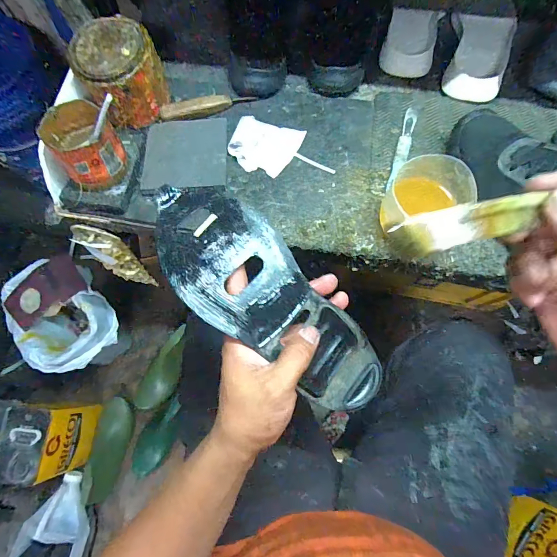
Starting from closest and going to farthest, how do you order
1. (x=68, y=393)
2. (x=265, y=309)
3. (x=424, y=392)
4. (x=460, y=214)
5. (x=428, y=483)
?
(x=460, y=214) < (x=265, y=309) < (x=428, y=483) < (x=424, y=392) < (x=68, y=393)

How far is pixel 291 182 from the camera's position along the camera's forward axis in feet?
1.611

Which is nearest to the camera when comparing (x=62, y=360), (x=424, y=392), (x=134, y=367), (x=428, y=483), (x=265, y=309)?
(x=265, y=309)

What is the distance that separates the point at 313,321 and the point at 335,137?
32.7 cm

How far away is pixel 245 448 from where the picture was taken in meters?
0.261

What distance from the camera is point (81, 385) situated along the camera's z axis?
0.879m

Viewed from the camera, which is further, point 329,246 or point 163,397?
point 163,397

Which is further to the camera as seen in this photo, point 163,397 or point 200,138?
point 163,397

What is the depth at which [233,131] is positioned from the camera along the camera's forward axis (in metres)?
0.505

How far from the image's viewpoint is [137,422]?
37.94 inches

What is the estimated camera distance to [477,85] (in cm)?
50.5

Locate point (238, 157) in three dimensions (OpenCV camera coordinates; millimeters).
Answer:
(-58, -173, 498)

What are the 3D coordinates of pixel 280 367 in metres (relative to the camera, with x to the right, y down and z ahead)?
(0.001, 0.069, 0.259)

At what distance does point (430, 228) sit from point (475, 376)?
1.290ft

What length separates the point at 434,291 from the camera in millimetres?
556

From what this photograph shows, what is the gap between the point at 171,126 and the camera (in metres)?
0.500

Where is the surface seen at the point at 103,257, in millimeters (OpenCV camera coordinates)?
(-286, -34, 557)

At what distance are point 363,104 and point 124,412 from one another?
0.953 metres

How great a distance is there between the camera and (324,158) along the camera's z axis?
1.640 ft

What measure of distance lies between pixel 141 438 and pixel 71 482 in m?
0.187

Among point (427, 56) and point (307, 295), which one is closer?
point (307, 295)

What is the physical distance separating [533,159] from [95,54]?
1.795 ft

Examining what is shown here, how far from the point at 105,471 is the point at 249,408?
0.880 metres
